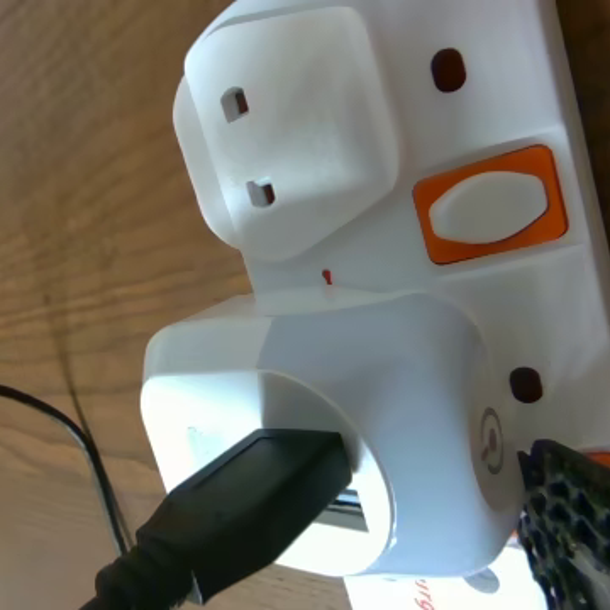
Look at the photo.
Operator: how far between the orange switch at (487, 207) and the white adapter at (368, 407)
[A] 4.1 cm
[B] 17.2 cm
[C] 35.3 cm
[D] 8.4 cm
Robot: A
Operator: How wide does the orange switch at (487, 207) measure?
Robot: 1.5 cm
Operator: distance from the black plug at (248, 499) to the socket at (544, 102)?
[A] 3.8 cm
[B] 7.4 cm
Robot: B
